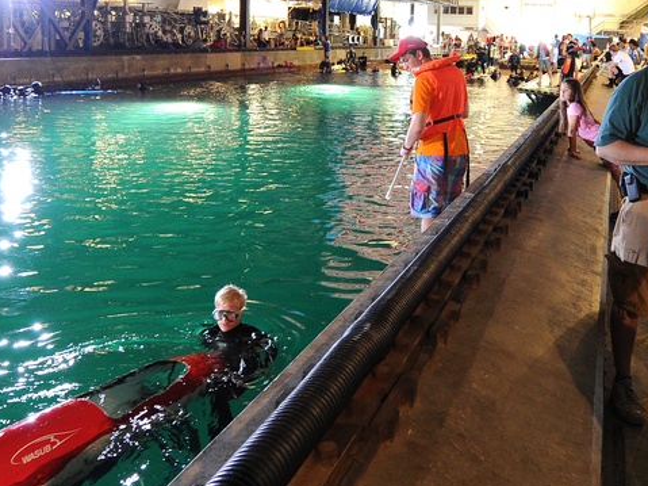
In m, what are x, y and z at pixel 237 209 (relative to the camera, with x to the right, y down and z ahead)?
(-1.06, -0.43, 9.66)

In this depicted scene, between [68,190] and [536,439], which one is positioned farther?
[68,190]

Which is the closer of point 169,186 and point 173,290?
point 173,290

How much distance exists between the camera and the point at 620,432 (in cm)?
389

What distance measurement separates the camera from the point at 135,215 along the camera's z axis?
30.1 feet

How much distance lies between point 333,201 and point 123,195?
8.90ft

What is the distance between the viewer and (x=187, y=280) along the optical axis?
7057 mm

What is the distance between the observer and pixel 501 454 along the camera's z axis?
331cm

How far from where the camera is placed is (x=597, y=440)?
11.8ft

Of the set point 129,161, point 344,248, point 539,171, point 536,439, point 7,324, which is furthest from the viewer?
point 129,161

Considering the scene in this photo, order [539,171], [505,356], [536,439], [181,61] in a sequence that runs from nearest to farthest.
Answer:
[536,439], [505,356], [539,171], [181,61]

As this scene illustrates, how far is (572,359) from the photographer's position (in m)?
4.43

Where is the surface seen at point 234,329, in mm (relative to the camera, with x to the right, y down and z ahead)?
(-563, 535, 5029)

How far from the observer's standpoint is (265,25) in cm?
5202

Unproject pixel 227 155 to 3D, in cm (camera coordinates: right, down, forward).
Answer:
(-164, -152, 1342)

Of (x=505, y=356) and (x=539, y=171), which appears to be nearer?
(x=505, y=356)

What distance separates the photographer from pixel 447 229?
215 inches

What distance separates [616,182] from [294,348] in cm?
620

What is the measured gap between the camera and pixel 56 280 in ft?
22.7

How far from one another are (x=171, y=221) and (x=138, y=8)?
98.7 ft

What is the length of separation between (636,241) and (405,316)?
118 cm

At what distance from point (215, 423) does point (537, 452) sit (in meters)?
1.94

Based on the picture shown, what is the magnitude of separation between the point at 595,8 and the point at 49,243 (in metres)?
58.4
